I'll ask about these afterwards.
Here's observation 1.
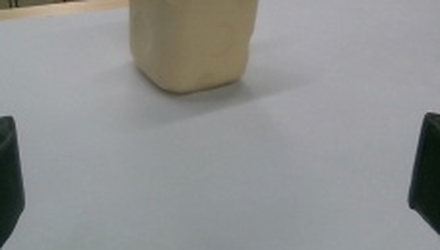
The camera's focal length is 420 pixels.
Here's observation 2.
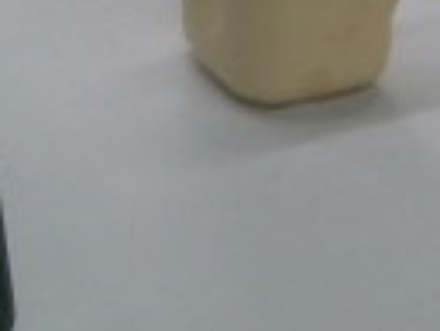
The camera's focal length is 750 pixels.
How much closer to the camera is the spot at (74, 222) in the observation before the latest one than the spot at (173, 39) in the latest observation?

17.1 cm

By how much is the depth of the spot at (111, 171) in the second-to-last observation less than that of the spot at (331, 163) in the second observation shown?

5.1 cm

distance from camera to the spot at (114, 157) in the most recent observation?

~29.6 cm

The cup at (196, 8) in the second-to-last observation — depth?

~28.0 cm

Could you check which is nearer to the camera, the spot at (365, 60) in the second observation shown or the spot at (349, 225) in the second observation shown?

the spot at (349, 225) in the second observation shown

